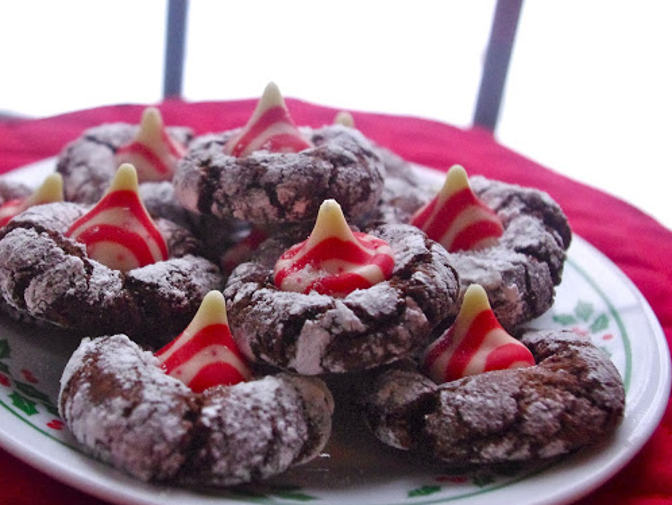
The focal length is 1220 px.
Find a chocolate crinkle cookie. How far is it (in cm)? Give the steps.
Location: (189, 419)
Endpoints: (60, 397), (327, 438)
Size in pixels = √((327 − 60)² + (438 − 397)²) = 270 px
True size ≈ 5.0 cm
Depth = focal length × true size ÷ size in pixels = 1220 × 5.0 ÷ 270 = 22.6 cm
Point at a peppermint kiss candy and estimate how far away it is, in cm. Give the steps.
Location: (333, 258)
Endpoints: (274, 268), (392, 249)
Size in pixels = √((392 − 274)² + (268 − 249)²) = 120 px
True size ≈ 2.5 cm
Depth = focal length × true size ÷ size in pixels = 1220 × 2.5 ÷ 120 = 25.4 cm
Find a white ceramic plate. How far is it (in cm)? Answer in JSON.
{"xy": [320, 486], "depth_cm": 23.3}
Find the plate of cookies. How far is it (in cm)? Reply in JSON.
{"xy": [282, 332], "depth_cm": 23.7}
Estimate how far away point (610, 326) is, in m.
0.283
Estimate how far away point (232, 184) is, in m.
0.270
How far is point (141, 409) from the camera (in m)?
0.221
